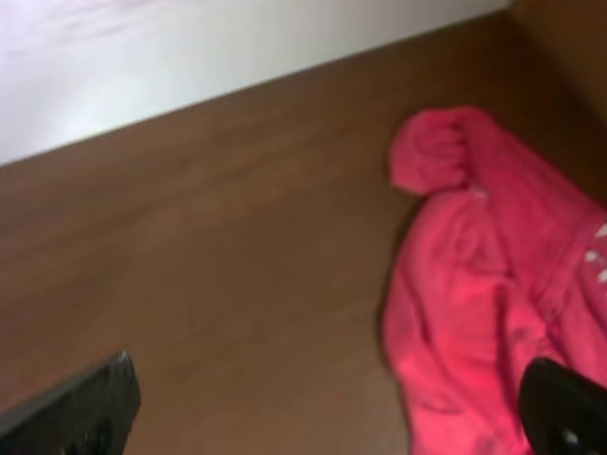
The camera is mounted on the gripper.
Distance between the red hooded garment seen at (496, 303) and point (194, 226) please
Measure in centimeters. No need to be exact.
approx. 31 centimetres
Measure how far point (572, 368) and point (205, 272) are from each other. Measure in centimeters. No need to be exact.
approx. 35 centimetres
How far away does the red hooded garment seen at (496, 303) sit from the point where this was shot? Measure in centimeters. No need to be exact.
approx. 39 centimetres
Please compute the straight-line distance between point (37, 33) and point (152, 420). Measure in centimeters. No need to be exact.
approx. 33 centimetres
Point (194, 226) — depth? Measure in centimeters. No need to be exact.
approx. 43 centimetres
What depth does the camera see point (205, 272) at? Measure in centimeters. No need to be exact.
approx. 41 centimetres
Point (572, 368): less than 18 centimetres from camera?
nope
